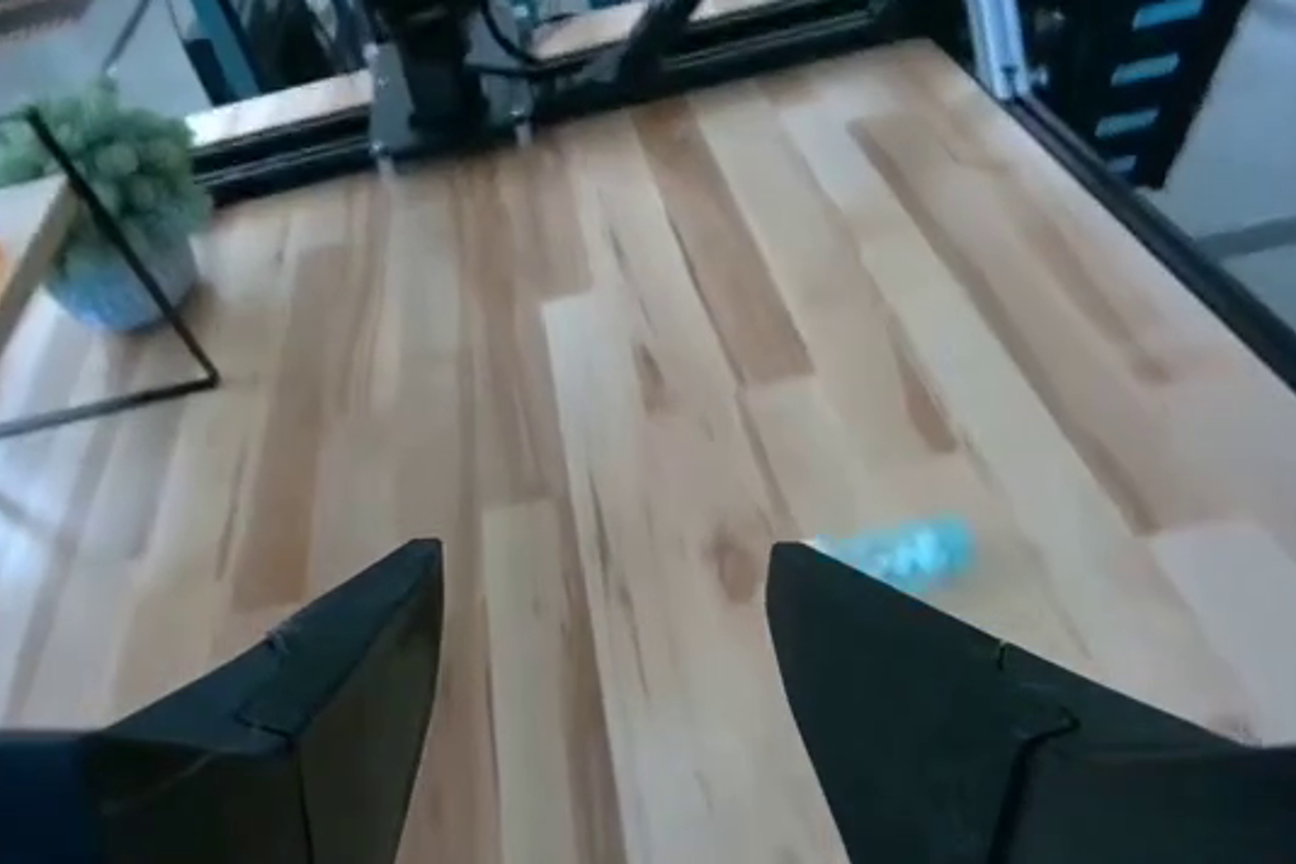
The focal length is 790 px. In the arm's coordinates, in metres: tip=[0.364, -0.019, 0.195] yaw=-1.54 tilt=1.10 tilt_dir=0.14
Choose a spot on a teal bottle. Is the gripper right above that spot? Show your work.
Teal bottle: pixel (904, 556)
Going straight down, the gripper lands: below the image
Error right in the image ≈ 0.091 m
Error up in the image ≈ 0.114 m
Image right, in the arm's axes = (cos(yaw), sin(yaw)) = (cos(-1.54), sin(-1.54)) = (0.031, -1.000)
Image up, in the arm's axes = (-sin(yaw), cos(yaw)) = (1.000, 0.031)
Move = error right * image right + error up * image up = 0.091 * (0.031, -1.000) + 0.114 * (1.000, 0.031) = (0.117, -0.087) m
New position = tip + move = (0.364, -0.019) + (0.117, -0.087) = (0.481, -0.106) m
Distance to move = sqrt(0.117^2 + (-0.087)^2) = 0.146 m
Lined up (within 0.02 m)? 0.146 >= 0.02, so no
